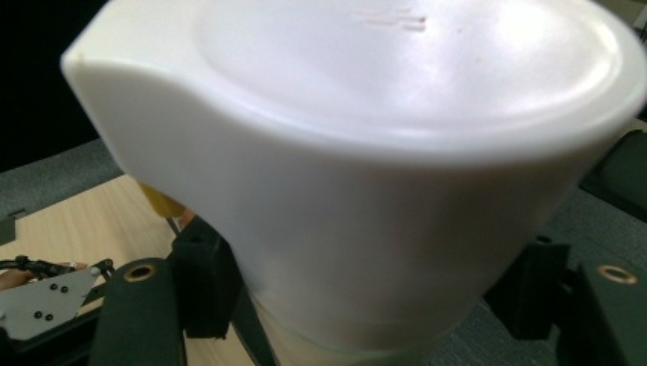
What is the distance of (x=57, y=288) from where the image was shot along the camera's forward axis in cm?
23.0

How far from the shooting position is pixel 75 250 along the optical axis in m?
0.388

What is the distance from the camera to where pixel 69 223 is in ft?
1.363

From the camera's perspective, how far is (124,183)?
46.8 cm

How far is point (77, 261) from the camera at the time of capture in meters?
0.378

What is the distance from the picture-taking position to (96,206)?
437 millimetres

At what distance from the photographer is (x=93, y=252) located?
38.7 centimetres

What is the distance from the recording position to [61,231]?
1.333 feet

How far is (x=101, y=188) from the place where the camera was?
0.461 m
